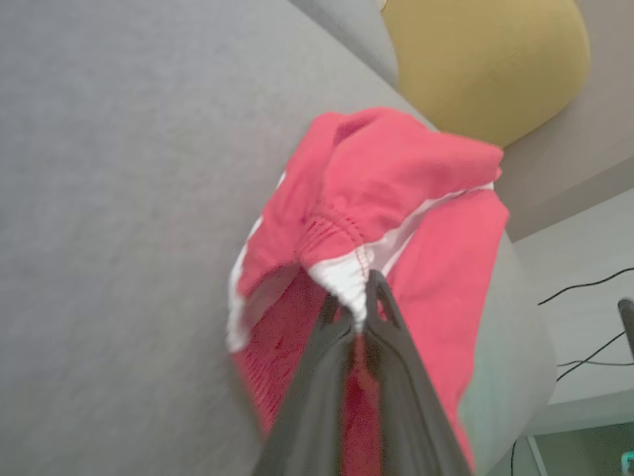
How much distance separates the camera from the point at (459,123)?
Close to 70.6 centimetres.
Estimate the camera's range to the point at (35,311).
9.1 centimetres from the camera.
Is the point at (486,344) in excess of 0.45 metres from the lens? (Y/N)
N
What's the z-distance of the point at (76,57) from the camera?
It's about 12.8 centimetres away.
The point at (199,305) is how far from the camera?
I'd estimate 12.0 centimetres.
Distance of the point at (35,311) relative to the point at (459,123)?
It comes to 78.5 centimetres.
